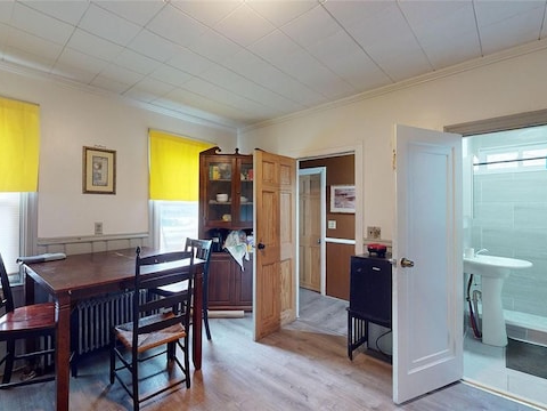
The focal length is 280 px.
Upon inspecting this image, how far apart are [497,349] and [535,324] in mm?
688

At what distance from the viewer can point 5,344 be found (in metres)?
2.09

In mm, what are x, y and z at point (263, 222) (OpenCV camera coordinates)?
(-122, 178, 3032)

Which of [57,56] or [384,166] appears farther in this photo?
[384,166]

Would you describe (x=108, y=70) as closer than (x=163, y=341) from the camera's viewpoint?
No

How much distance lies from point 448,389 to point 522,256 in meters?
2.20

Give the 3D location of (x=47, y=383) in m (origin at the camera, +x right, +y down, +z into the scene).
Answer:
(-1.76, 1.38, 2.02)

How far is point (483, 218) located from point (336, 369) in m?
2.80

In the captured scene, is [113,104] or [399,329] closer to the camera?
[399,329]

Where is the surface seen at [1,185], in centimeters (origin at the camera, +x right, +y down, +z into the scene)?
(-223, -16, 209)

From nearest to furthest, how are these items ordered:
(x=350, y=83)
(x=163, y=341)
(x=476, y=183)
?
(x=163, y=341) → (x=350, y=83) → (x=476, y=183)

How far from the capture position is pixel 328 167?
4.75 metres

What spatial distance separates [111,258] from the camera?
242 cm

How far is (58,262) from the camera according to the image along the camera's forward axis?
7.31 ft

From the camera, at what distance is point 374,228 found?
9.78 ft

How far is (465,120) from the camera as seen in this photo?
2511 millimetres

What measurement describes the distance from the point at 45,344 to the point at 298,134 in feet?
11.0

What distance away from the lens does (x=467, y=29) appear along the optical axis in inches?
79.9

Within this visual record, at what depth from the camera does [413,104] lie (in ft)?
9.11

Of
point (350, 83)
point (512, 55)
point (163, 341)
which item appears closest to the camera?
point (163, 341)

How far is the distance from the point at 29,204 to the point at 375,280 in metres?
3.15

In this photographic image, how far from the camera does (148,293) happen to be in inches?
107

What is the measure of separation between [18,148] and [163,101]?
147 cm
